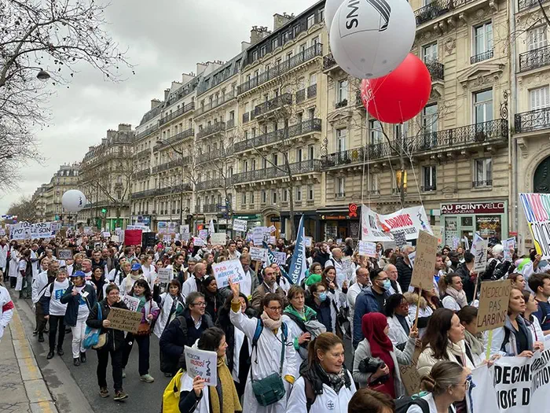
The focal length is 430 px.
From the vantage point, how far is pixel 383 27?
7.94m

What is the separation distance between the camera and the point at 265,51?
40.4 metres

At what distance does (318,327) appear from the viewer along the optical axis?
425 cm

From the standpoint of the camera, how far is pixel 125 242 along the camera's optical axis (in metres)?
18.6

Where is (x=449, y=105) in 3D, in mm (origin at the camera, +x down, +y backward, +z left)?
(-5503, -23359, -9492)

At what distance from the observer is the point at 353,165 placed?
28891 mm

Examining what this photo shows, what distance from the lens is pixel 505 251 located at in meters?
11.0

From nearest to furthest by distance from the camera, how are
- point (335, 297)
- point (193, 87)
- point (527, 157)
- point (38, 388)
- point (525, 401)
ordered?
1. point (525, 401)
2. point (38, 388)
3. point (335, 297)
4. point (527, 157)
5. point (193, 87)

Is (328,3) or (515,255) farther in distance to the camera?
(515,255)

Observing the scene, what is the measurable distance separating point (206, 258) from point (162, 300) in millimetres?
3683

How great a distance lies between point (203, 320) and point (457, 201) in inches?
828

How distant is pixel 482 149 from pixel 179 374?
2179 cm

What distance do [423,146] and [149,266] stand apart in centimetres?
1876

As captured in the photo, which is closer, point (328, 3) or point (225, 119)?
point (328, 3)

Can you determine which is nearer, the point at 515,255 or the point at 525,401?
the point at 525,401

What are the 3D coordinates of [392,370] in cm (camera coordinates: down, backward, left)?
(141, -370, -101)

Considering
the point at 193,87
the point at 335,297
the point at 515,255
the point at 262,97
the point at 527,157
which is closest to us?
the point at 335,297

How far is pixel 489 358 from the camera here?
4027 millimetres

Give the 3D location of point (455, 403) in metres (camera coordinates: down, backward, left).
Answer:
(1.51, -3.30, -1.38)

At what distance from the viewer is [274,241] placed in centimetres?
1925

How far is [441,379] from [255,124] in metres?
39.3

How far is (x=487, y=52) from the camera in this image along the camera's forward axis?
21.7 m

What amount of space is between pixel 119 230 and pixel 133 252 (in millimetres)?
11902
